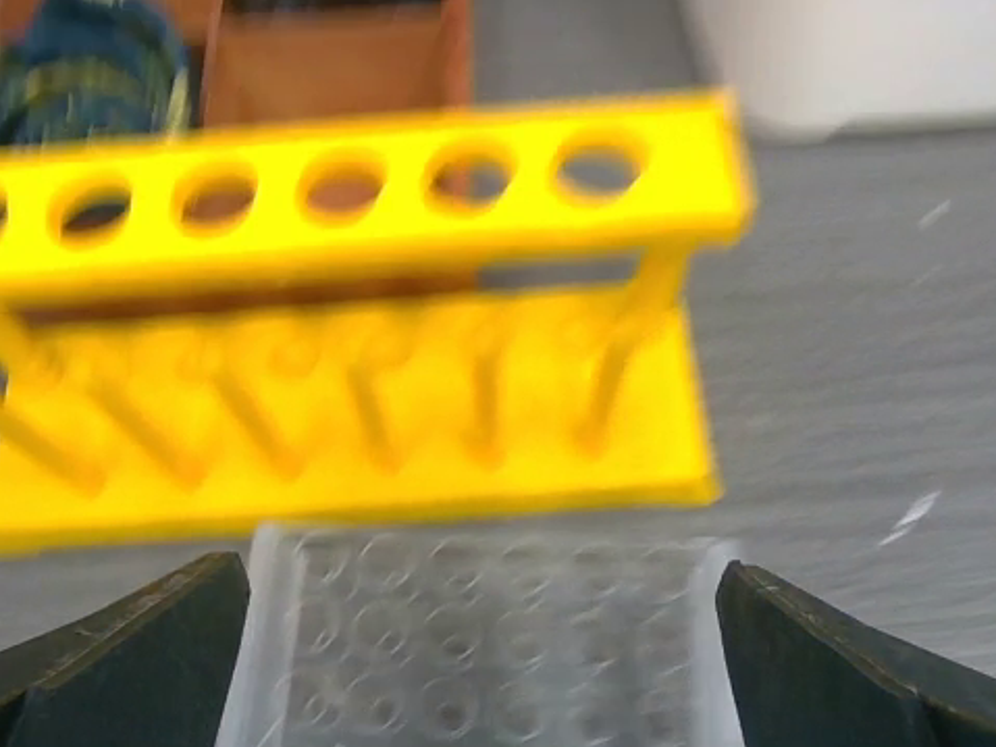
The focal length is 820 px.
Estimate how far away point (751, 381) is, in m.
0.278
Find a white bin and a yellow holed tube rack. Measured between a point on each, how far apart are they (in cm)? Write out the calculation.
White bin: at (820, 57), depth: about 27.7 cm
Yellow holed tube rack: at (244, 410), depth: about 21.4 cm
Difference in the image plane: about 21.9 cm
Depth difference = 27.7 - 21.4 = 6.3 cm
Straight-line distance = sqrt(difference in the image plane^2 + depth difference^2) = sqrt(21.9^2 + 6.3^2) = 22.8 cm
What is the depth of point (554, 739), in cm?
23.6
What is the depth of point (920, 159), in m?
0.312
